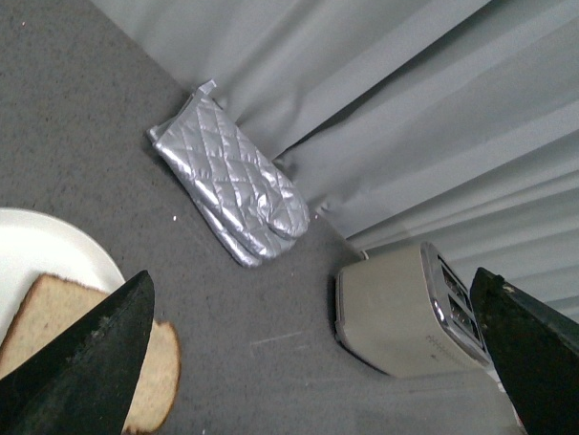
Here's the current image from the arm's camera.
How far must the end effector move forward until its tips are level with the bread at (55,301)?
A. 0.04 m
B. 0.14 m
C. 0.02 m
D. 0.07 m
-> B
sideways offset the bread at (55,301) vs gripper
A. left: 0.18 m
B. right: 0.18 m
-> A
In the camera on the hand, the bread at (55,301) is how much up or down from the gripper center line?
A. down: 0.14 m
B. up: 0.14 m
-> A
